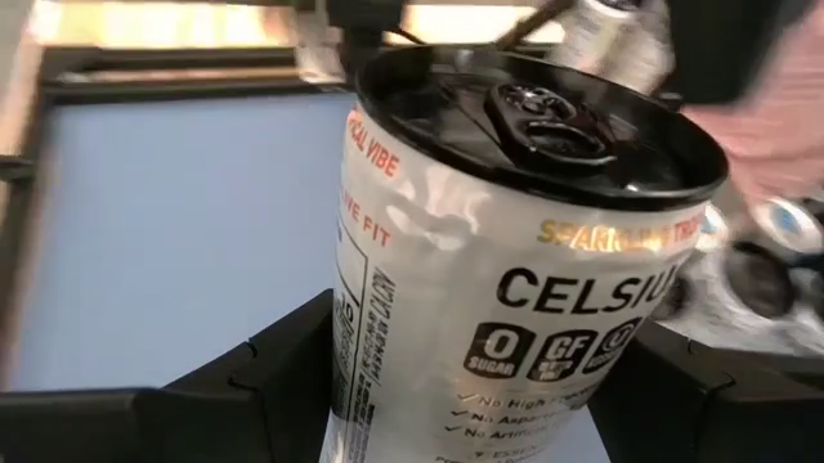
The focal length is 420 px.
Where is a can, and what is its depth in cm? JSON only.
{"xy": [519, 224], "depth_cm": 5.3}
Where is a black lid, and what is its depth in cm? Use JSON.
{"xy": [522, 121], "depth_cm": 7.1}
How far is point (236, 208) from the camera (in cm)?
46.5
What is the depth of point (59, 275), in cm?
39.2
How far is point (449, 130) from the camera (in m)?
0.069
